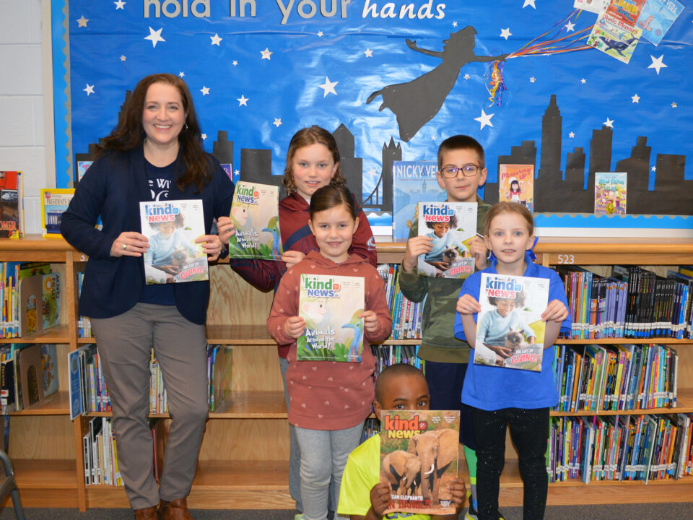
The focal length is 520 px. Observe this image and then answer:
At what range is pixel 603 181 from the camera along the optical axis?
3.02 m

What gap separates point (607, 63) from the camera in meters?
2.97

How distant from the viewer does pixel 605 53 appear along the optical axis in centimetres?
297

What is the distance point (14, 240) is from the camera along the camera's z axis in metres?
2.53

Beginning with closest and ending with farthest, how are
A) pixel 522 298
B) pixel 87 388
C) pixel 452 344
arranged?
pixel 522 298, pixel 452 344, pixel 87 388

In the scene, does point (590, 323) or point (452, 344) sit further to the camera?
point (590, 323)

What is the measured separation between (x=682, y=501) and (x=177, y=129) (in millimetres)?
3170

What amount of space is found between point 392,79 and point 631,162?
1464 mm

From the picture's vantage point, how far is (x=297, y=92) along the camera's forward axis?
2.92m

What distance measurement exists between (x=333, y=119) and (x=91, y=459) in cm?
222

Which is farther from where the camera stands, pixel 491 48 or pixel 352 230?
pixel 491 48

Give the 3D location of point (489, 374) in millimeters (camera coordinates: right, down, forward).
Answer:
(559, 448, 2047)

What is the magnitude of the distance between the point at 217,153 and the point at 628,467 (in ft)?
9.15

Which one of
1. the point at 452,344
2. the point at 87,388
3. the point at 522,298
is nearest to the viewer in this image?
the point at 522,298

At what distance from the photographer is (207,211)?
2312mm

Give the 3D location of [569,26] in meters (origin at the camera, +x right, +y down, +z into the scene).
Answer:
(1.26, -1.32, 2.94)

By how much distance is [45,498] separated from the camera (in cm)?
272

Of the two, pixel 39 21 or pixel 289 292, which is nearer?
pixel 289 292

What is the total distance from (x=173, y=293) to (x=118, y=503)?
126 centimetres

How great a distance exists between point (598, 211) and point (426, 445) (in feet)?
6.75

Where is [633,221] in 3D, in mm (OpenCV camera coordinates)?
(1673, -225, 3047)

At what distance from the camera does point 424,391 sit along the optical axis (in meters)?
1.87

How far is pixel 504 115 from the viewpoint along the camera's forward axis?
9.71 ft
